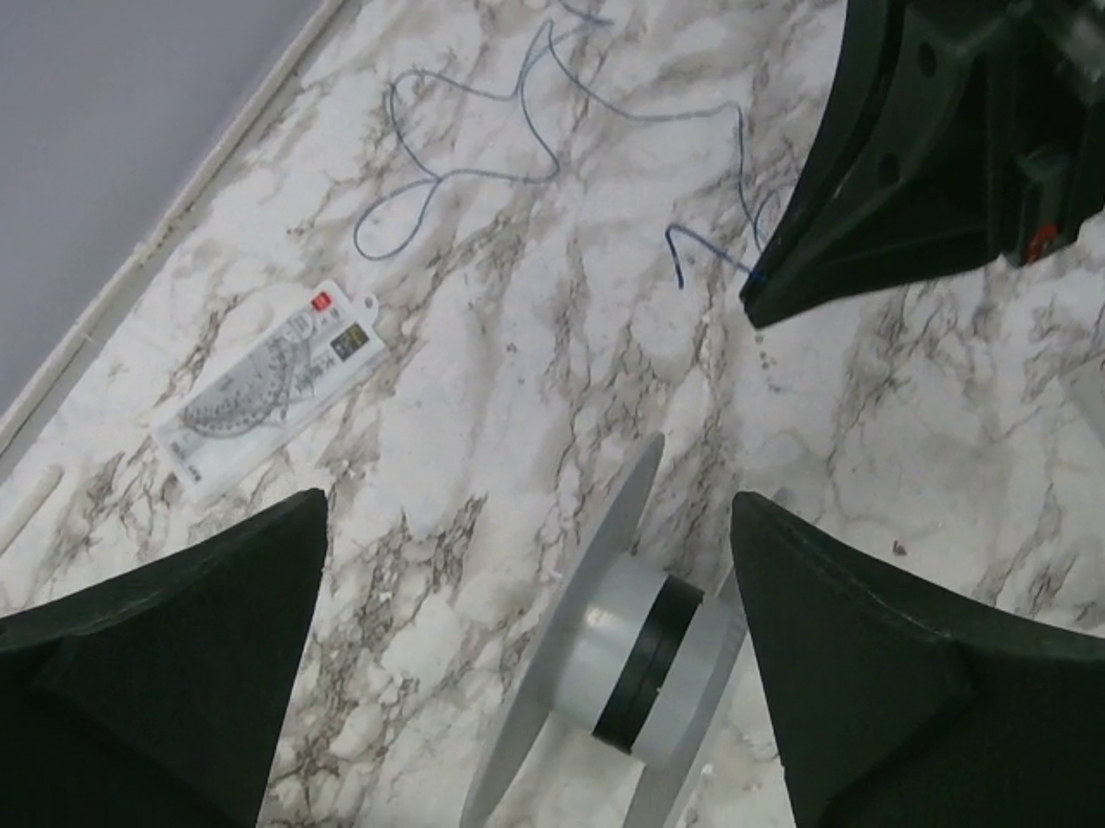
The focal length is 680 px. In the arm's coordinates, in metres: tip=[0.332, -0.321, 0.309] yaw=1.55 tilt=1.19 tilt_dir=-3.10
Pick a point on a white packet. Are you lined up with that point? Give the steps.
White packet: at (323, 349)
Where the gripper would land, going straight down: (590, 570)
Gap right in the image ≈ -0.205 m
Gap up in the image ≈ 0.172 m
Image right, in the arm's axes = (cos(yaw), sin(yaw)) = (cos(1.55), sin(1.55)) = (0.021, 1.000)
Image up, in the arm's axes = (-sin(yaw), cos(yaw)) = (-1.000, 0.021)
Move = gap right × image right + gap up × image up = -0.205 × (0.021, 1.000) + 0.172 × (-1.000, 0.021) = (-0.176, -0.201) m
Target = tip + move = (0.332, -0.321) + (-0.176, -0.201) = (0.156, -0.522) m
Length of the move = √((-0.176)² + (-0.201)²) = 0.267 m
Lined up (within 0.02 m)? 0.267 ≥ 0.02, so no
